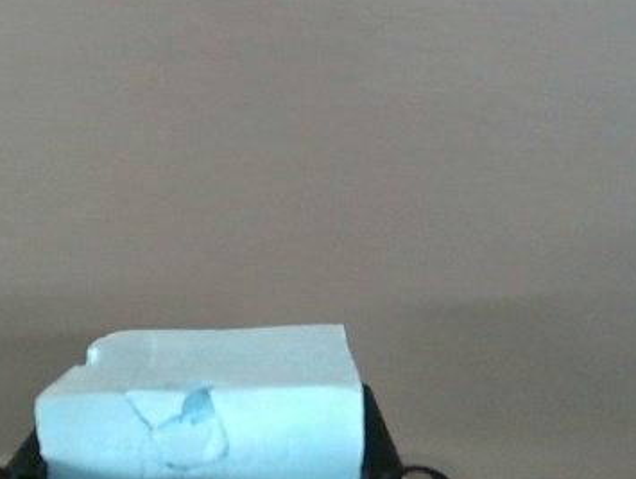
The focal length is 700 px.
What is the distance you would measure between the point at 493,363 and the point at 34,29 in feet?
0.91

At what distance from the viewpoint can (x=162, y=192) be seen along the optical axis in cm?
33.1

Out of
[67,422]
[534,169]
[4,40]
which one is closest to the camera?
[67,422]

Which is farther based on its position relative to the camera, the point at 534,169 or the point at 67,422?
the point at 534,169

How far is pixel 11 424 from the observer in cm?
34.7

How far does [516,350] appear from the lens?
0.36 metres

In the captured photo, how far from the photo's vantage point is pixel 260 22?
12.57 inches

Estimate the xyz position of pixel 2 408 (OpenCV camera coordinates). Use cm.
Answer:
(-16.0, 8.6, 34.5)

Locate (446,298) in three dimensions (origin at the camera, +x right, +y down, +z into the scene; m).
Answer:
(0.062, 0.028, 0.351)

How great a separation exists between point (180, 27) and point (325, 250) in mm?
127

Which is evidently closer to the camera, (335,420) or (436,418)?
(335,420)

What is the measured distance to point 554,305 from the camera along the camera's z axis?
35.6 centimetres

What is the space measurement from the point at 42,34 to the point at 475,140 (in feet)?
0.70

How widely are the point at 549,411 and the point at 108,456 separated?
0.934 feet

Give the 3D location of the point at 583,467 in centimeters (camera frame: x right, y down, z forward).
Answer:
(13.3, 11.4, 37.4)

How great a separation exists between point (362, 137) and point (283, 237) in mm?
61

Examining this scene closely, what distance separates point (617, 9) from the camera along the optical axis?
1.087 feet

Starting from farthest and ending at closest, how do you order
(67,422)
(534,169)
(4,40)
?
1. (534,169)
2. (4,40)
3. (67,422)

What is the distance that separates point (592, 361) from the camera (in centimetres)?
36.3

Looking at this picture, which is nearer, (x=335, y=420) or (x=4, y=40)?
(x=335, y=420)

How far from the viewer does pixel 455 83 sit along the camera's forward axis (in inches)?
13.06

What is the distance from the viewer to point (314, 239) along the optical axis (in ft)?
1.12
